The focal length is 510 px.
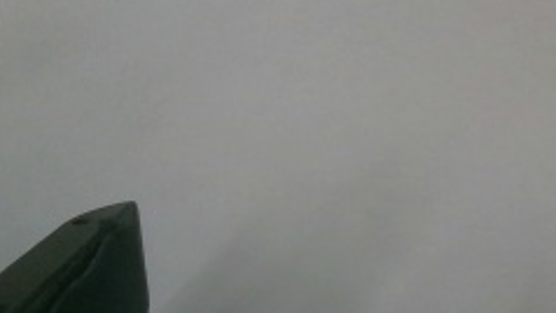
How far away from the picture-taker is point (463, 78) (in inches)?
6.90

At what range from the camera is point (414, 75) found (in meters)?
0.17

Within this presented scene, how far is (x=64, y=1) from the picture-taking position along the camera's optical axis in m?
0.17

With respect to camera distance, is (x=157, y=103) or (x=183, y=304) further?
(x=157, y=103)

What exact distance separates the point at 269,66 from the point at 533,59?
0.323 ft

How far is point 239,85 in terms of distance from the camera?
163 millimetres

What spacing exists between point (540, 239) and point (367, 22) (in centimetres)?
9.3

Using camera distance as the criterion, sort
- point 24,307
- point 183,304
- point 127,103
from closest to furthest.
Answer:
point 24,307
point 183,304
point 127,103

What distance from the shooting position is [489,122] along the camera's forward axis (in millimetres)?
168

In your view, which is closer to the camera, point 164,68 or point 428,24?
point 164,68

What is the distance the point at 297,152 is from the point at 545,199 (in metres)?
0.08

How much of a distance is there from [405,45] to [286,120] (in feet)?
0.18

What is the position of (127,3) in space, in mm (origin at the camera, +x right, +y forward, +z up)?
(-48, 171, 49)

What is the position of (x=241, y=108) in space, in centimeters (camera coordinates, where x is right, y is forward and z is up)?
(-1.1, 15.9, 1.5)

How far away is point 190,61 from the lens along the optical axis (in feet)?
0.54

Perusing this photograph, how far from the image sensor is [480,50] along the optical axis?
182 mm

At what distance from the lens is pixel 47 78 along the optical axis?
156 millimetres

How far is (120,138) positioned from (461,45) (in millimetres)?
121

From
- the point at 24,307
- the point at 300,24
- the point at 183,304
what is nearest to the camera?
the point at 24,307

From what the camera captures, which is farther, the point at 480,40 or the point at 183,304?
the point at 480,40

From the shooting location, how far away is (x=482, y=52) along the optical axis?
181 mm

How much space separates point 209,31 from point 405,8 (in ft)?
0.23

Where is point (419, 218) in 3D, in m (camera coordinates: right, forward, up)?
(0.043, 0.150, -0.019)
